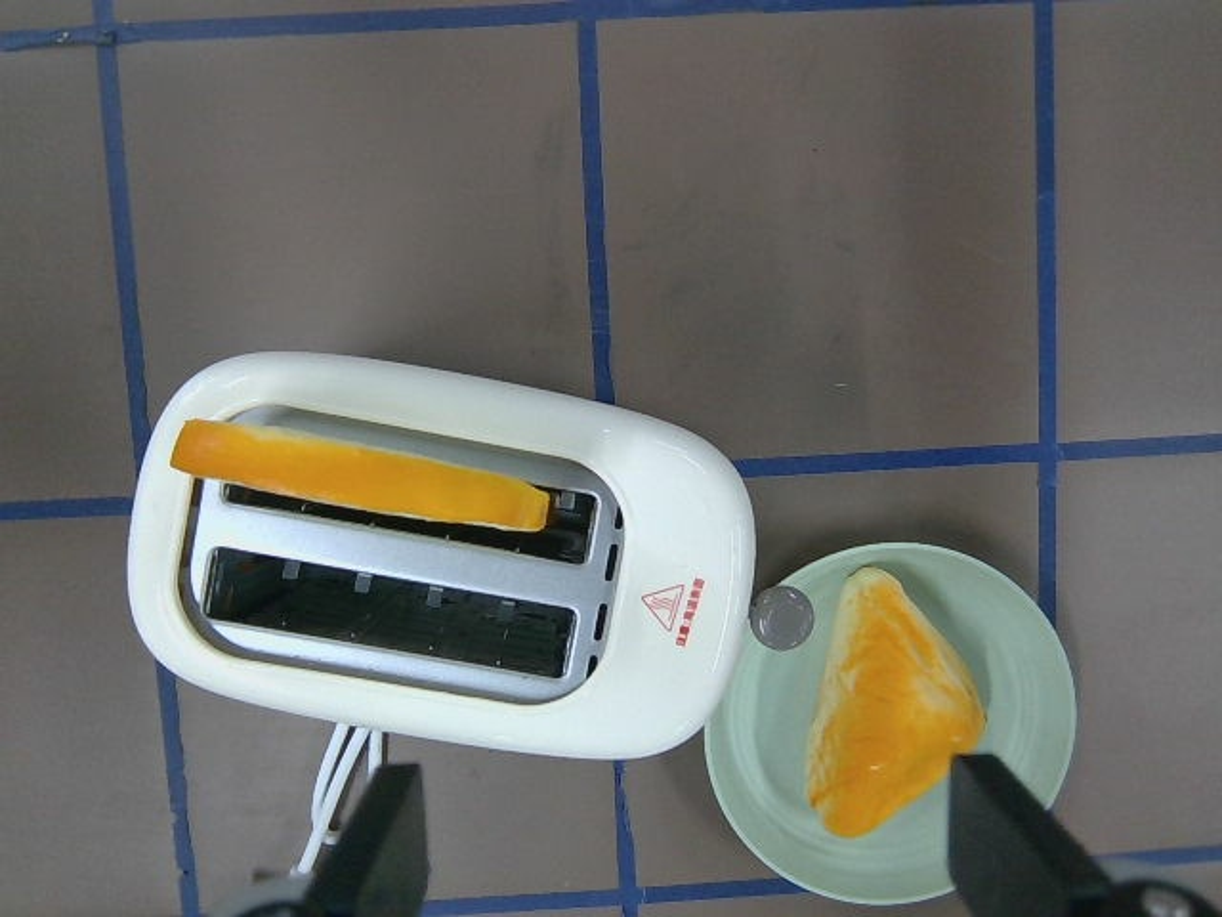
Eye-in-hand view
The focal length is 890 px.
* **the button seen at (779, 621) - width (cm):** 2.4
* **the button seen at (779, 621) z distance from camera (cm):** 33.5
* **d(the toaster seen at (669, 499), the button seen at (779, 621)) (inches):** 2.7
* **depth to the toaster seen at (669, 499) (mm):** 313
